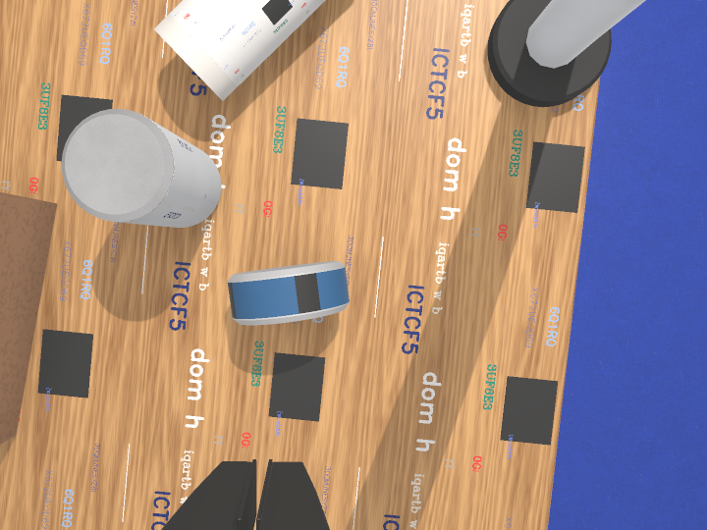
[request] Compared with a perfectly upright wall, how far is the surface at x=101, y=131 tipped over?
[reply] 90 deg
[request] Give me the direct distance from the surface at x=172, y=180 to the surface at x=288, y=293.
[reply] 10.0 cm
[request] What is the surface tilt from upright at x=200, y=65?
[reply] 59 deg
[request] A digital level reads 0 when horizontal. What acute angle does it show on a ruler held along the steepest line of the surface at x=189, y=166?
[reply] 90 deg
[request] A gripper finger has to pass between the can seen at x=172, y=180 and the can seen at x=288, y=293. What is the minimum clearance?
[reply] 5.2 cm
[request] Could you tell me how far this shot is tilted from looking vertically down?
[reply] 2 deg
